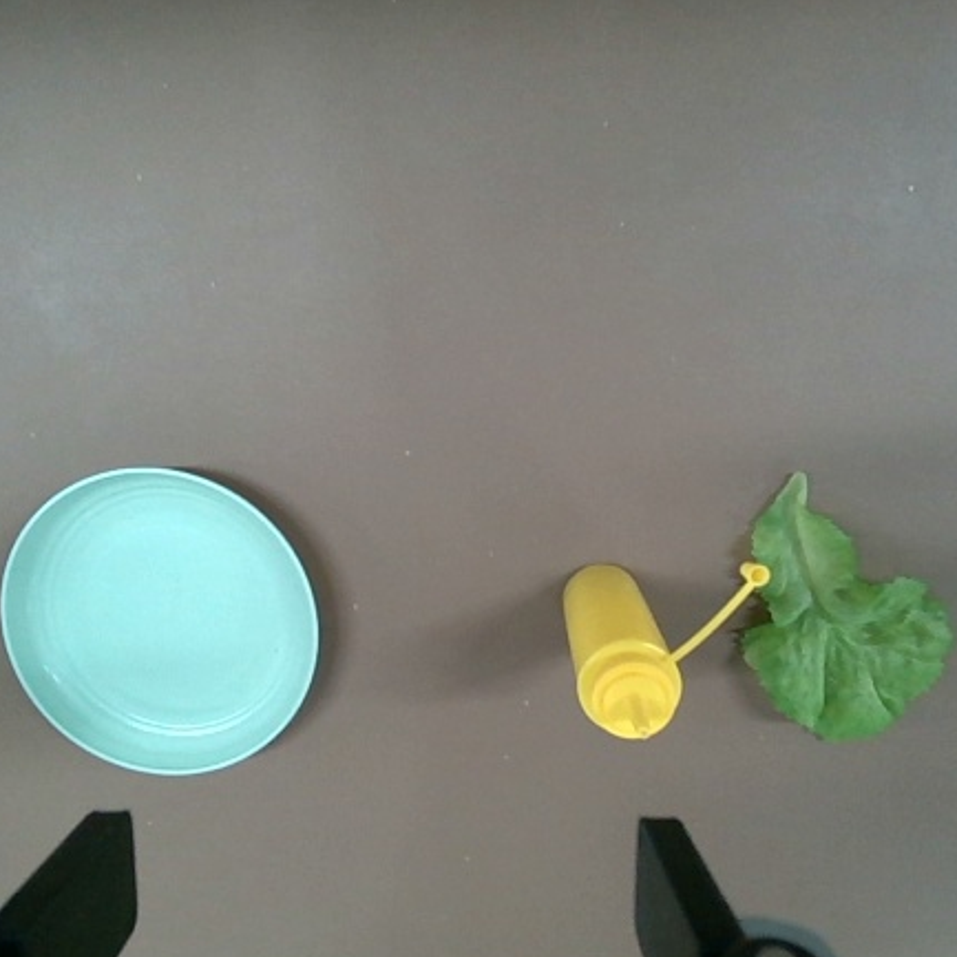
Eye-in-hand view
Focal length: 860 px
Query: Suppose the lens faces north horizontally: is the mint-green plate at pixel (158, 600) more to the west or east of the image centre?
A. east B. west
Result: B
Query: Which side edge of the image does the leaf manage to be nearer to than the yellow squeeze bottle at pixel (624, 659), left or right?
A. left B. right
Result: B
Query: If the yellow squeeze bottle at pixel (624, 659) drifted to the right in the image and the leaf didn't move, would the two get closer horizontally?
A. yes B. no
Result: A
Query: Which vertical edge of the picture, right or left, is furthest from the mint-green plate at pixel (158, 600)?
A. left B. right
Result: B
